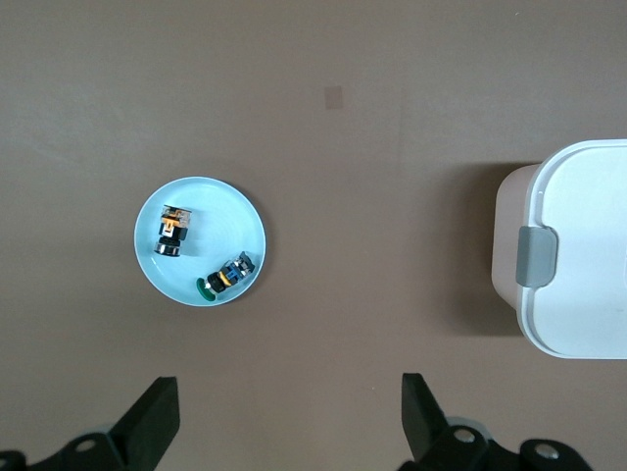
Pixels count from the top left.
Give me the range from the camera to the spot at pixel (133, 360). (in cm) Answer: 58.1 cm
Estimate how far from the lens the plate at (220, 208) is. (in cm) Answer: 54.1 cm
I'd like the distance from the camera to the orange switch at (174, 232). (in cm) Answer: 51.2 cm
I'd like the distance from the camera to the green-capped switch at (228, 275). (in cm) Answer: 52.2 cm
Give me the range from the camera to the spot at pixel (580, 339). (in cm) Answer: 40.6 cm
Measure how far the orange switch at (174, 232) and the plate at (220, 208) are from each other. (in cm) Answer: 7.1 cm
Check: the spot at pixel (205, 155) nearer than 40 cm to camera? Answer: nope
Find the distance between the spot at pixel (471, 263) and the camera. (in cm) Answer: 55.3 cm
